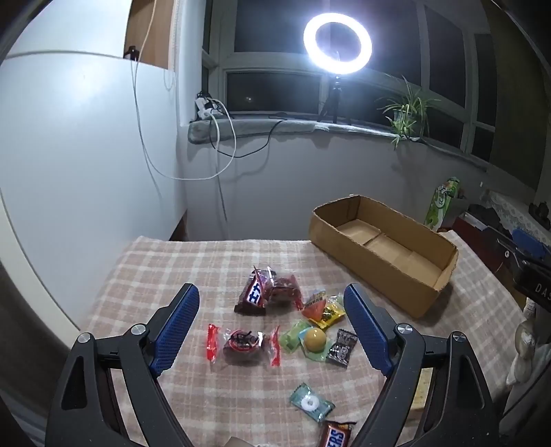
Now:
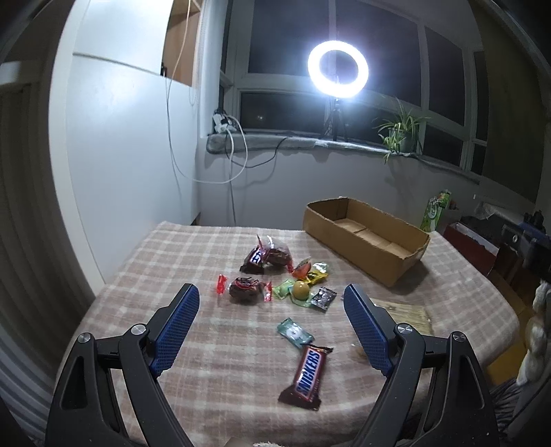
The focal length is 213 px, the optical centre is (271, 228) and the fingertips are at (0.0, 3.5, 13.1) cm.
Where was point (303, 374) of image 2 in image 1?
out of view
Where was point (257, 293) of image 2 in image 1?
[260, 351]
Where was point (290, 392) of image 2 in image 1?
out of view
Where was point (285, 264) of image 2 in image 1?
[292, 300]
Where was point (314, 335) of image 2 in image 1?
[335, 402]
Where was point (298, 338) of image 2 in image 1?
[316, 409]
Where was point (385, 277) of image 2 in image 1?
[414, 308]
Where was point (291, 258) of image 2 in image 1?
[298, 290]
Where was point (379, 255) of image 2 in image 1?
[408, 283]
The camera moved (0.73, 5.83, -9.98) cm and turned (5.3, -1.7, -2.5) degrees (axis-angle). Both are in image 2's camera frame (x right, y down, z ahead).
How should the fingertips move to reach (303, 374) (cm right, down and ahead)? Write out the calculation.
In image 1: out of view, so can't triangulate
Estimated depth ≈ 17.1 cm
Right of the camera ≈ 3.1 cm
Down from the camera ≈ 14.3 cm
From the fingertips = (right, down, depth) - fingertips = (3.1, 14.3, 17.1) - (0.0, 3.5, 13.1) = (3.1, 10.8, 4.0) cm
Would closing now pinch that exact spot? no
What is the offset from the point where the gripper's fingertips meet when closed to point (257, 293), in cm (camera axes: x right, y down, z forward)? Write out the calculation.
In image 1: (260, 351)
Lens distortion: too large to triangulate
Estimated depth ≈ 28.2 cm
Right of the camera ≈ -1.9 cm
Down from the camera ≈ 8.9 cm
From the fingertips = (right, down, depth) - fingertips = (-1.9, 8.9, 28.2) - (0.0, 3.5, 13.1) = (-1.9, 5.4, 15.1) cm
Would closing now pinch that exact spot? no
